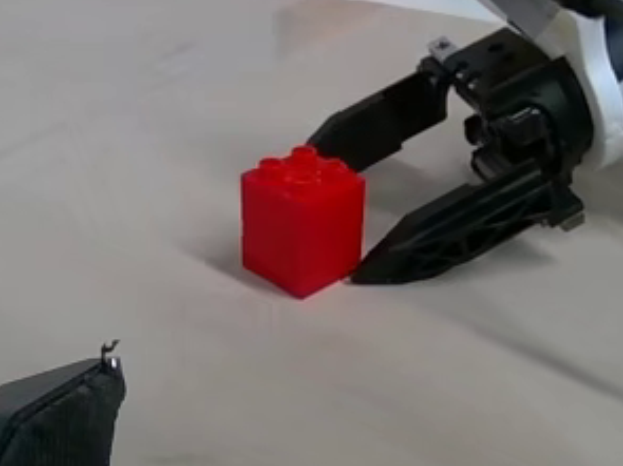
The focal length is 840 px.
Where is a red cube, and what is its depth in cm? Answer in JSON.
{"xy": [300, 199], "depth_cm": 28.3}
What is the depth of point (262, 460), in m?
0.239
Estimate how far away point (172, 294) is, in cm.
31.1
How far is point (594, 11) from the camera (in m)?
0.264
